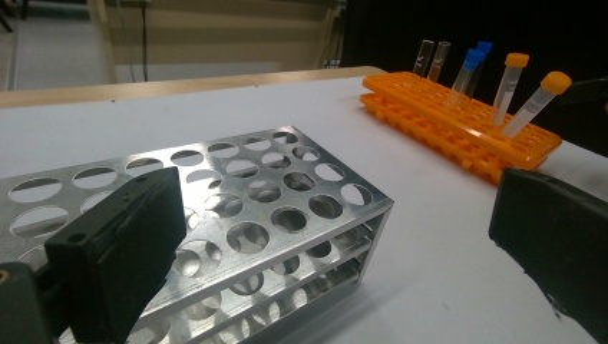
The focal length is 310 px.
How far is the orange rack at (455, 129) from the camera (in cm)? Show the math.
Actual span ≈ 23.2 cm
Edges: (373, 93), (538, 164)
Span in the image = √((538 - 373)² + (164 - 93)²) = 180 px
Distance from the camera = focal length · actual span / span in the image = 310 · 23.2 / 180 = 40.0 cm
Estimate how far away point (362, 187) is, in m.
0.185
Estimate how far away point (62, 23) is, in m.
2.944
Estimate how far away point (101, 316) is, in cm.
5.7
